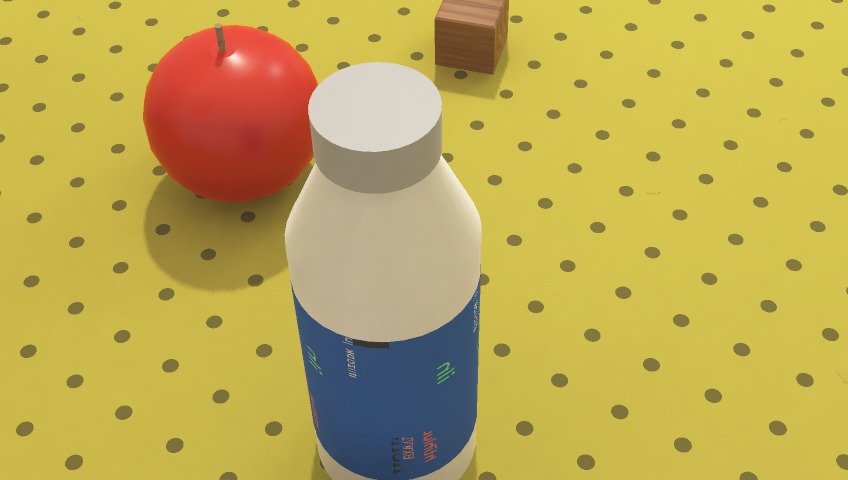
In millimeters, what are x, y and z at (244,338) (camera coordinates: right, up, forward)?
(-60, -33, 391)

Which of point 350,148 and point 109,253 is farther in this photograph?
point 109,253

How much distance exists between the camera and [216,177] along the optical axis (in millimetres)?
400

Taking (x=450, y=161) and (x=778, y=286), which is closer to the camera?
(x=778, y=286)

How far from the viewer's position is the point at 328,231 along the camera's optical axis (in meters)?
0.274

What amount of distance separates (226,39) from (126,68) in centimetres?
9.9

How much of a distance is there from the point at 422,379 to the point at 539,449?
7.4cm

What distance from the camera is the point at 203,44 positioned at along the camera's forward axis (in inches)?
15.85

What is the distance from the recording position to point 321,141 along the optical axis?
0.258m

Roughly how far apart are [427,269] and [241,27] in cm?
17.3

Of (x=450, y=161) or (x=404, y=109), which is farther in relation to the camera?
(x=450, y=161)

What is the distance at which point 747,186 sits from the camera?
1.423 ft

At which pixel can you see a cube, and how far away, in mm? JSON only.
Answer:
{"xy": [471, 34], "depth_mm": 465}

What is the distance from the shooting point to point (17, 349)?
1.279 ft

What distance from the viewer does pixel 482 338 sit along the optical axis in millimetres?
389

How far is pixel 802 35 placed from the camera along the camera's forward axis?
1.613 feet

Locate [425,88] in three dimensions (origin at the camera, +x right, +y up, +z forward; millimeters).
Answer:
(0, 34, 266)

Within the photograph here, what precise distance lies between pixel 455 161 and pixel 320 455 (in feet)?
0.451
